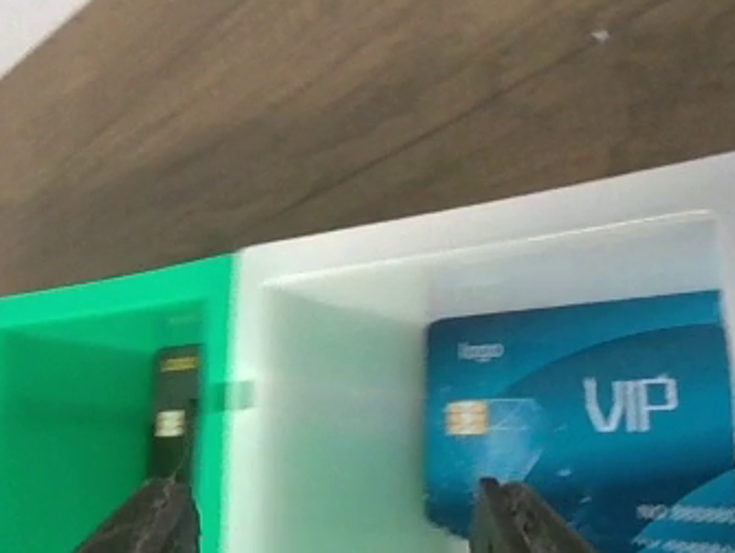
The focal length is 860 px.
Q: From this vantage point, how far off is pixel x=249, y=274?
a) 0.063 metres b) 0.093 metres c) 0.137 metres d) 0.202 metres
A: d)
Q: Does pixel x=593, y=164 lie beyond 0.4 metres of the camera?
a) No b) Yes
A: a)
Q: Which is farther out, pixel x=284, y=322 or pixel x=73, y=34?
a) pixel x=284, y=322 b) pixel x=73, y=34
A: b)
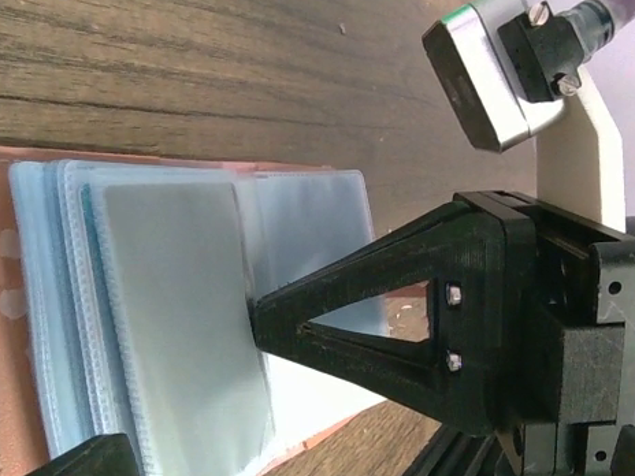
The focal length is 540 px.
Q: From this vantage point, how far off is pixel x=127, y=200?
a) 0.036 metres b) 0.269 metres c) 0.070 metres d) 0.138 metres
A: d)
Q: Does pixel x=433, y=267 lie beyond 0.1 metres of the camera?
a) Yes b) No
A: a)
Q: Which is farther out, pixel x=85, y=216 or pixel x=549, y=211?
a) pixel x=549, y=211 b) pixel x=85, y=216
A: a)
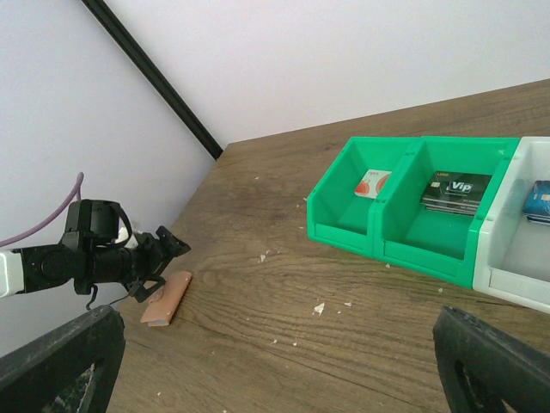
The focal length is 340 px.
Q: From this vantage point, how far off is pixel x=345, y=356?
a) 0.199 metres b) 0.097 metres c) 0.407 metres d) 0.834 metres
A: c)
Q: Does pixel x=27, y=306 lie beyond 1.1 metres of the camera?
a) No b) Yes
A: a)
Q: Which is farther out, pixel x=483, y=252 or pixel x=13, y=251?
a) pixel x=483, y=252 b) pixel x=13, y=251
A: b)
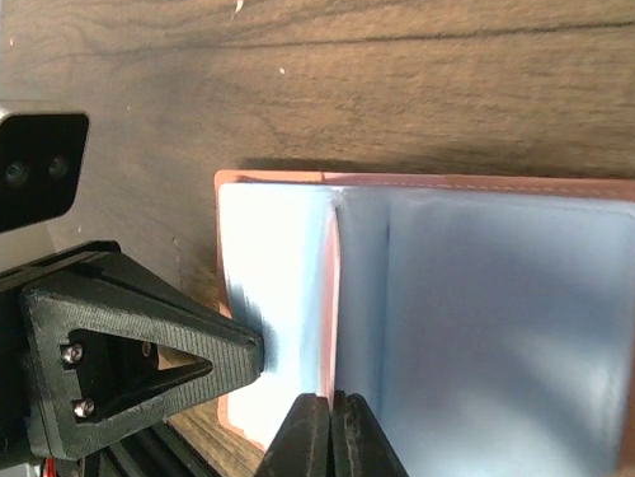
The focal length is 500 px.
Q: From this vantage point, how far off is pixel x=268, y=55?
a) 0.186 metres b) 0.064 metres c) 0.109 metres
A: a)
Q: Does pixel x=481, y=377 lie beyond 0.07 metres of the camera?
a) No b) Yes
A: b)
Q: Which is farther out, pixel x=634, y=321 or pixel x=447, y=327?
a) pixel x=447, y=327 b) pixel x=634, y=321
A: a)
